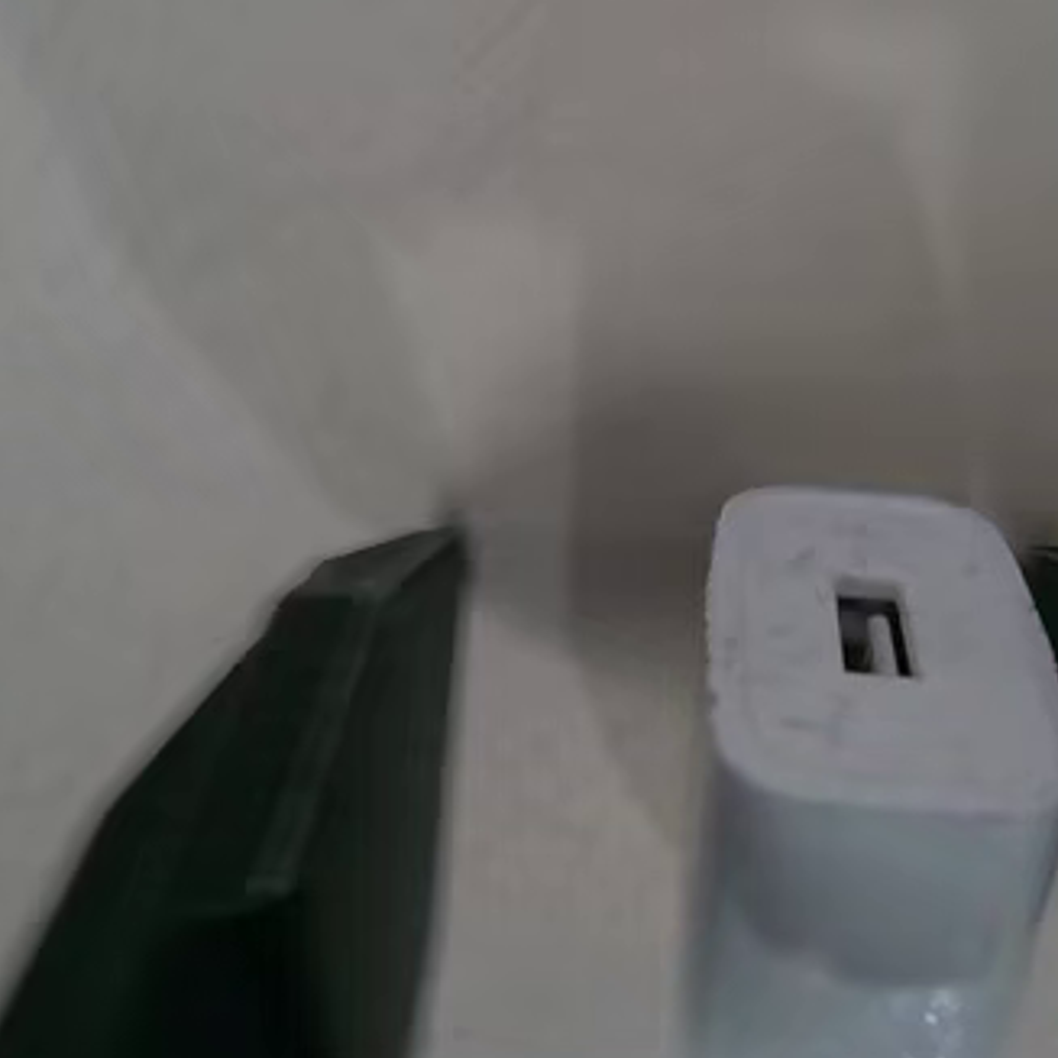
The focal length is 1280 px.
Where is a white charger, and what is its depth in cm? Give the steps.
Location: (894, 787)
Edge pixels: (706, 838), (1055, 858)
Size in pixels = sqrt((1055 - 706)^2 + (858 - 838)^2) = 350 px
True size: about 2.1 cm
Distance = focal length * true size / size in pixels = 1280 * 2.1 / 350 = 7.7 cm
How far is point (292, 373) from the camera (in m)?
0.10
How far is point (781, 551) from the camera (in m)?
0.09
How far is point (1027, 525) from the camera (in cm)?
10.6
